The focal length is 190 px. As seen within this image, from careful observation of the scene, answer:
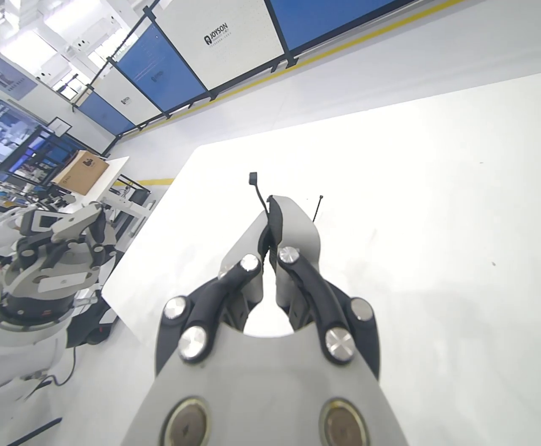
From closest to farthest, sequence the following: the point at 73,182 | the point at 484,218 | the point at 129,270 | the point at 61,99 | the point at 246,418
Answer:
the point at 246,418 → the point at 484,218 → the point at 129,270 → the point at 73,182 → the point at 61,99

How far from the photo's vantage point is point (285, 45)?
1.91 metres

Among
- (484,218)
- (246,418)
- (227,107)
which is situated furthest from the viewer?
(227,107)

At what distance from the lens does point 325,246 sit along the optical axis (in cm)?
30.0

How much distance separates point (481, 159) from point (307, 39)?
7.311 ft

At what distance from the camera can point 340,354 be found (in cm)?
5.4

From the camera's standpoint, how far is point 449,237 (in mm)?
226

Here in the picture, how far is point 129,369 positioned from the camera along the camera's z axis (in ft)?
3.80

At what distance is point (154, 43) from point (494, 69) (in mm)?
3167

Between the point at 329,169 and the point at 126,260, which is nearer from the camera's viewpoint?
the point at 329,169

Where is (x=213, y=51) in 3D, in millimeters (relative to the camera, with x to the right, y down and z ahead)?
(-794, -1813, 2157)

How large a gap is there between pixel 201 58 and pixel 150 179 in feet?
5.39

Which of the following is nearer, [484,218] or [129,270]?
[484,218]

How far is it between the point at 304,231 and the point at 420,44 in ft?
5.96

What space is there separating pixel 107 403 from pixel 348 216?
183.0cm

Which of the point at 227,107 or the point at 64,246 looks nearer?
the point at 64,246

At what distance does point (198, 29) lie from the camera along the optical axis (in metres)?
2.00

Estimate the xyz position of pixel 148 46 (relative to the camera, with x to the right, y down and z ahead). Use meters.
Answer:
(-1.630, -1.991, 2.288)

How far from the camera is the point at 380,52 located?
143.1 cm

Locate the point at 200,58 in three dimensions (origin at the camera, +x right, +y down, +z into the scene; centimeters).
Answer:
(-99.1, -182.0, 226.2)

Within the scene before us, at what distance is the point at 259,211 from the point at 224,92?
2.82m

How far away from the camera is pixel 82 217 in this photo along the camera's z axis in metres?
0.23

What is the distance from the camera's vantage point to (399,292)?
0.22 meters
